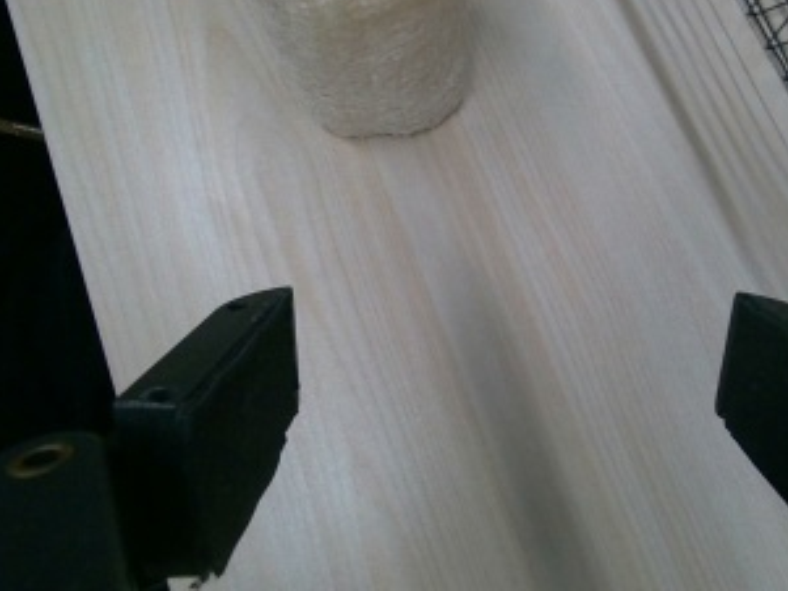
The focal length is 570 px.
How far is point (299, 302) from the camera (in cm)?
18.5
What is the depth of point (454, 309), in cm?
18.2
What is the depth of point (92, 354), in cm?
26.6
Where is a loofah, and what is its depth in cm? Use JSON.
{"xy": [365, 19], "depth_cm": 12.9}
